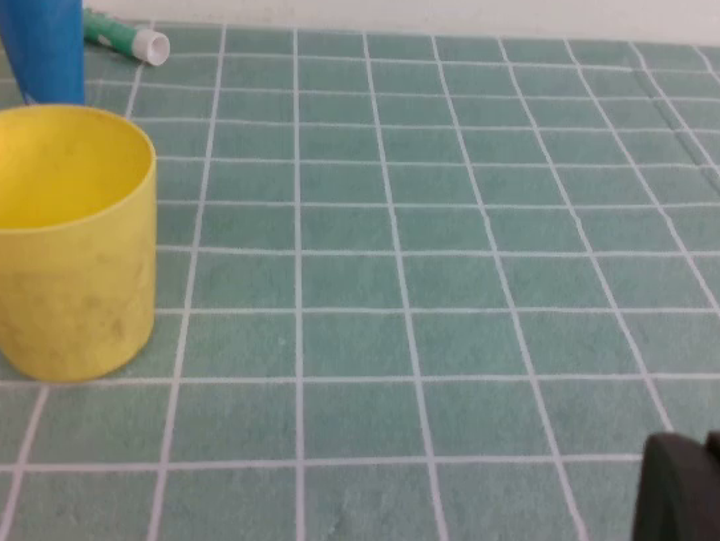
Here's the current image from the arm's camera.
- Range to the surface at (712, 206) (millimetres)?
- About 452 millimetres.
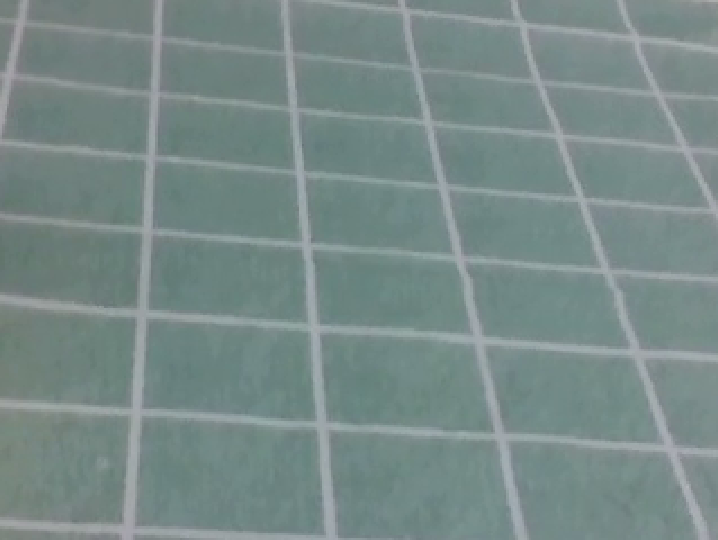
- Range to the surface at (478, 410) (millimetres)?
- About 378 millimetres.
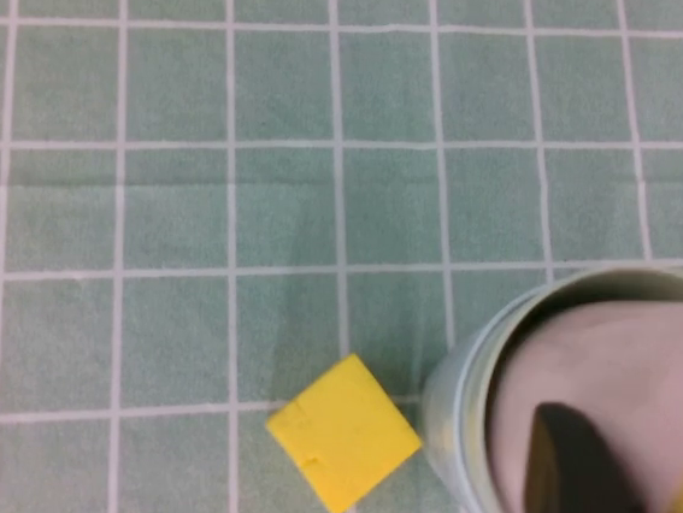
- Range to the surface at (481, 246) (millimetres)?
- About 294 millimetres.
